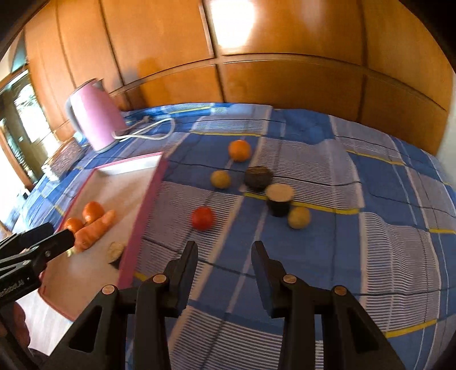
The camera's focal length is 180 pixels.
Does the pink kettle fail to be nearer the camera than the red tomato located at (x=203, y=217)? yes
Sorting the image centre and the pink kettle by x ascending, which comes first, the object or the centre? the object
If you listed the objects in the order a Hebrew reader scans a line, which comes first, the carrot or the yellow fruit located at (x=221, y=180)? the yellow fruit
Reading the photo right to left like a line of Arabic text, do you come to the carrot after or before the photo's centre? after
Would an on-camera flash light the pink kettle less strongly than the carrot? yes
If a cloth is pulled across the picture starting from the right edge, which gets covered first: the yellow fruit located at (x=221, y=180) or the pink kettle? the yellow fruit
